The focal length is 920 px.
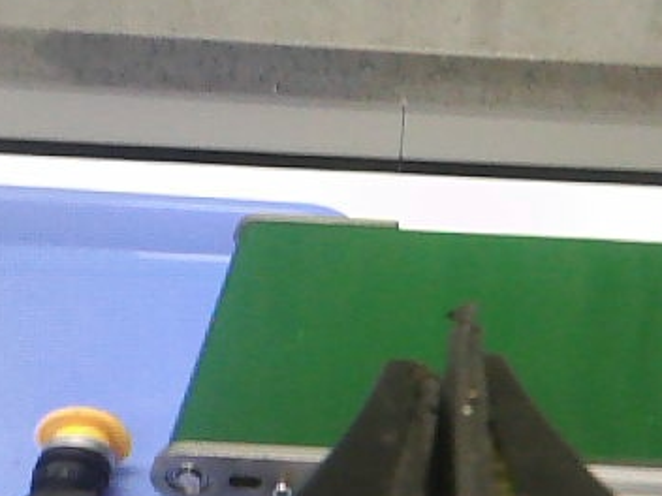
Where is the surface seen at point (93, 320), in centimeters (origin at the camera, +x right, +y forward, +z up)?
(-12.2, 50.0, -3.7)

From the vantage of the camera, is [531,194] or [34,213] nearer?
[34,213]

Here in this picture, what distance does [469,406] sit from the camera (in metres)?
0.097

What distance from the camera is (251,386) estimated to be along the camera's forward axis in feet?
1.209

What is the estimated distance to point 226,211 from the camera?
20.95 inches

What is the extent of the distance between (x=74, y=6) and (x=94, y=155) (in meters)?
0.099

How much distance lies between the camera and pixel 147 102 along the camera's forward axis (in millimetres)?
625

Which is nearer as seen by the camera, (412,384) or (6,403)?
(412,384)

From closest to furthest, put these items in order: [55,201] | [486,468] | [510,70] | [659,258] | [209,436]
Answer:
[486,468] < [209,436] < [659,258] < [55,201] < [510,70]

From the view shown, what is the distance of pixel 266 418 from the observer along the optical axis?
353 mm

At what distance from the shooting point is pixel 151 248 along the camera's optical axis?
54.5 cm

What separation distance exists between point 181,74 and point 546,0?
270 millimetres

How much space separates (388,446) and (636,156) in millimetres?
565

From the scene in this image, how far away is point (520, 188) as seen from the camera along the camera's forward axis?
0.616 metres

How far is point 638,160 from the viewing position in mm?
614

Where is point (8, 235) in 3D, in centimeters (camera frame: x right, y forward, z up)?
(-18.1, 55.3, 0.8)

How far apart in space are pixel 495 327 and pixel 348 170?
0.872 feet

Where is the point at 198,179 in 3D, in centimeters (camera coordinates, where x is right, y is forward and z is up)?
(-8.7, 62.6, 4.6)

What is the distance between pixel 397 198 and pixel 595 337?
23.9 cm

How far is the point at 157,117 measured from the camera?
63.2 centimetres

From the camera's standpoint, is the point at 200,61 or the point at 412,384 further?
the point at 200,61

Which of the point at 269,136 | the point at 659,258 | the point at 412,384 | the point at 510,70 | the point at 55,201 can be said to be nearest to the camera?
the point at 412,384

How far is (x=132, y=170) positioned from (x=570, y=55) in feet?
0.984
